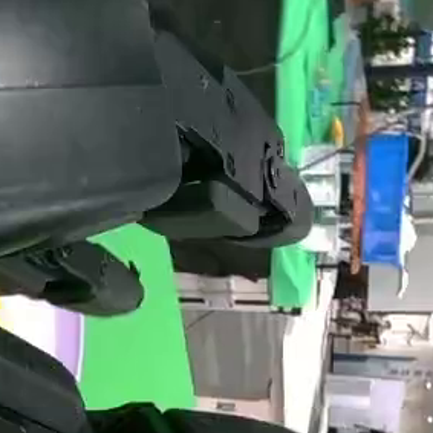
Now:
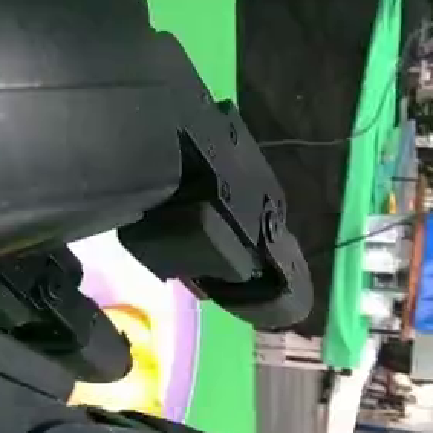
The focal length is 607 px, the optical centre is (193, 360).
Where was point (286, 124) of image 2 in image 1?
[207, 54]
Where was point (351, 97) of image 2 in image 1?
[272, 18]
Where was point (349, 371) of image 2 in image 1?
[299, 309]
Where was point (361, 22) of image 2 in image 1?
out of view
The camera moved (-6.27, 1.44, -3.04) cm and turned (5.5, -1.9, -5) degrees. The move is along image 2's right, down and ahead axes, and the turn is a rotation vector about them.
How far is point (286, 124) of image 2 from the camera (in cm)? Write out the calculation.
Match in image 1: (207, 54)
Lens distortion: too large to triangulate
Depth by eye ≈ 97.4 cm
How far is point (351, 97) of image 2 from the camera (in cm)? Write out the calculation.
Match in image 1: (272, 18)
Lens distortion: too large to triangulate
Depth by eye ≈ 92.7 cm
